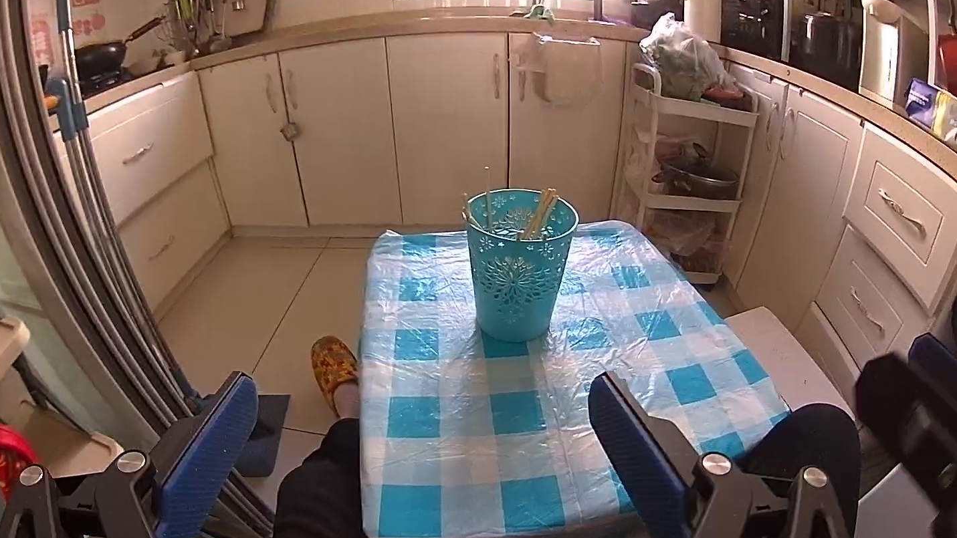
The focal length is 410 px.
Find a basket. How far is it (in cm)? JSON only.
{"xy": [521, 269], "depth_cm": 43.4}
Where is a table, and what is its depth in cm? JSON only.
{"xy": [531, 468], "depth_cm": 35.3}
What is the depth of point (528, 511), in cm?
31.2
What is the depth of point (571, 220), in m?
0.456
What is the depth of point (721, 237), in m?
1.075
